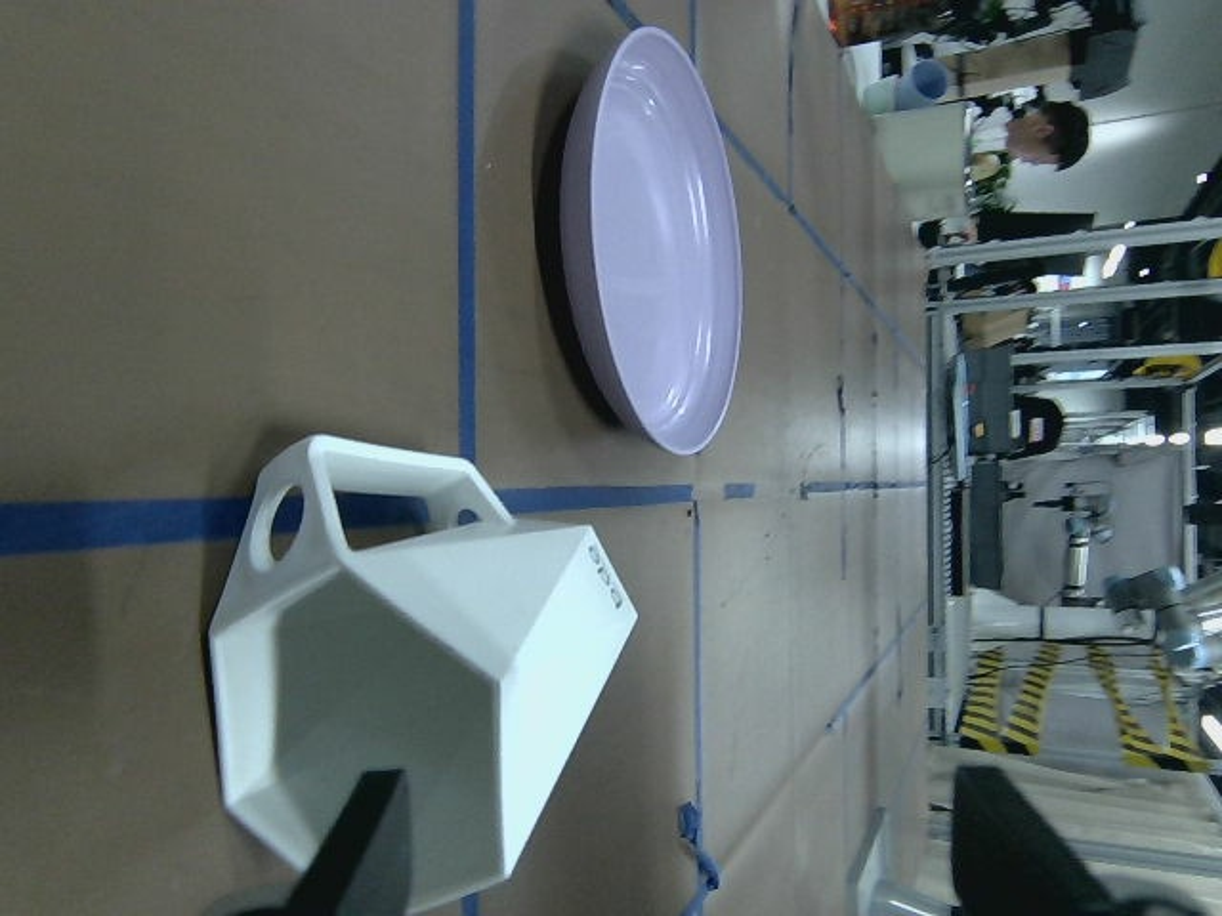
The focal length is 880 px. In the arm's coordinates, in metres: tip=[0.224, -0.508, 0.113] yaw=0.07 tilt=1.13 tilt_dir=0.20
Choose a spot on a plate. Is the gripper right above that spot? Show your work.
Plate: pixel (646, 191)
Where the gripper would land: (480, 748)
Offset right in the image: about 0.256 m
Offset up in the image: about 0.198 m
Image right, in the arm's axes = (cos(yaw), sin(yaw)) = (cos(0.07), sin(0.07)) = (0.998, 0.070)
Image up, in the arm's axes = (-sin(yaw), cos(yaw)) = (-0.070, 0.998)
Move = offset right * image right + offset up * image up = 0.256 * (0.998, 0.070) + 0.198 * (-0.070, 0.998) = (0.242, 0.216) m
Target = tip + move = (0.224, -0.508) + (0.242, 0.216) = (0.466, -0.292) m
Length of the move = sqrt(0.242^2 + 0.216^2) = 0.324 m
Lined up (within 0.02 m)? 0.324 >= 0.02, so no
